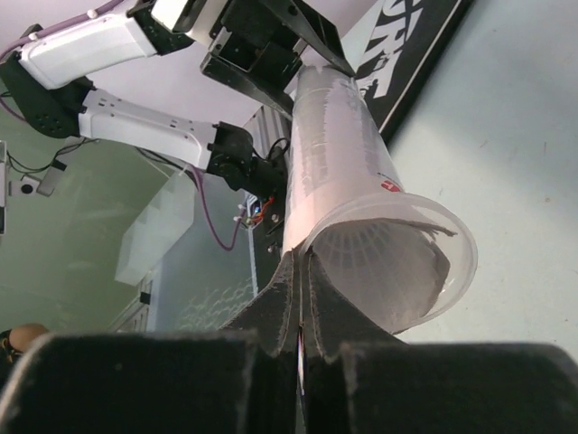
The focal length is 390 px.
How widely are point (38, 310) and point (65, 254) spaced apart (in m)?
0.298

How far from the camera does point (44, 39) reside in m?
0.486

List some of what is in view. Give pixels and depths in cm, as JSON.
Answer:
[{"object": "white ribbed skirt", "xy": [380, 262], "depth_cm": 17.4}]

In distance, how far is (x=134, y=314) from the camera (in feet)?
3.190

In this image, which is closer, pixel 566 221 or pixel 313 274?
pixel 313 274

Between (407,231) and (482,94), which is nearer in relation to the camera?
(407,231)

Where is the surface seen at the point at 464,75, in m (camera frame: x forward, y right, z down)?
(0.494, 0.229, -0.184)

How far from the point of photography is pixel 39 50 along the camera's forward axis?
0.483 meters

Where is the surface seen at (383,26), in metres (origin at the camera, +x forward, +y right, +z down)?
(0.673, 0.166, -0.333)

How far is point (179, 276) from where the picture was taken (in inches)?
34.99

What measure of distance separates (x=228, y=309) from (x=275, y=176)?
244mm

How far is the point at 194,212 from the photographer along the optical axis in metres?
0.981

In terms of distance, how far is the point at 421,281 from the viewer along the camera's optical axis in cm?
16.7

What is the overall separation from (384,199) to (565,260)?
266 millimetres

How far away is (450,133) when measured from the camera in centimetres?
47.2

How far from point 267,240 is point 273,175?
0.117 metres

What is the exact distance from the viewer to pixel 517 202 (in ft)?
1.212
